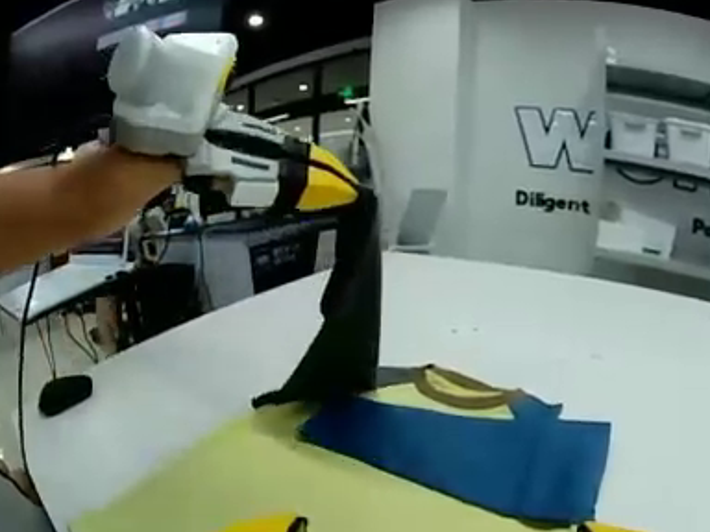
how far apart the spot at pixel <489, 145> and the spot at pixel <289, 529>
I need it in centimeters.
Straight line: 289.7 centimeters.

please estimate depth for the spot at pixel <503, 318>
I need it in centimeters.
Close to 66.2 centimeters.

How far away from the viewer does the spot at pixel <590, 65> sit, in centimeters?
I'd estimate 212.1 centimeters.

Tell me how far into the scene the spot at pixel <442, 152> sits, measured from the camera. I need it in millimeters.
2564 millimeters or so.

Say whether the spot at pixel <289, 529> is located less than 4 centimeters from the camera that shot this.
No.

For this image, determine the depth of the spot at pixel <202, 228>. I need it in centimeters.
Around 271.6 centimeters.

